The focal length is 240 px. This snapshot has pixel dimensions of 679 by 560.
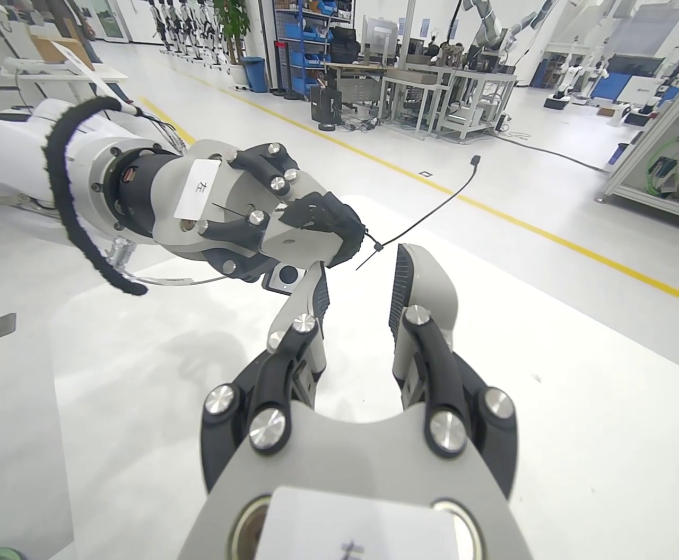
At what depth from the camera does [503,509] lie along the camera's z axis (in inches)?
1.82

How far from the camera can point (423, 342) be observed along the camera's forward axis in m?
0.08

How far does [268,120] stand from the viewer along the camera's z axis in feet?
11.24

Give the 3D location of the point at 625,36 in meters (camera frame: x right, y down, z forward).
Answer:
(4.584, -3.891, 3.999)

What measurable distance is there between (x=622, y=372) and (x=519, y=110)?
6.25 meters

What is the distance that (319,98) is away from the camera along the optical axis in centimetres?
342.9

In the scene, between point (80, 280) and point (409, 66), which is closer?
point (80, 280)

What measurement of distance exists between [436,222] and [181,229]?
6.132 ft

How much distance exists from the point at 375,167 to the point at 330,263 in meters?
2.63

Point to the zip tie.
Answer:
(425, 217)

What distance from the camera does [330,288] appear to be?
39.3 cm

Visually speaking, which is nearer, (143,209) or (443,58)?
(143,209)

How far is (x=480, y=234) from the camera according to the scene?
177.8 centimetres

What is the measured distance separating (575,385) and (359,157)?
2.78m

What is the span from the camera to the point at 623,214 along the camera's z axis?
2.17 m

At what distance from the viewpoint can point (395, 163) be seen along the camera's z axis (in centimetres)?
269.6

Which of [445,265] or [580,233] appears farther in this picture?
[580,233]

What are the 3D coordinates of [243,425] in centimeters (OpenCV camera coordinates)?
(-3.2, 4.5, 6.6)
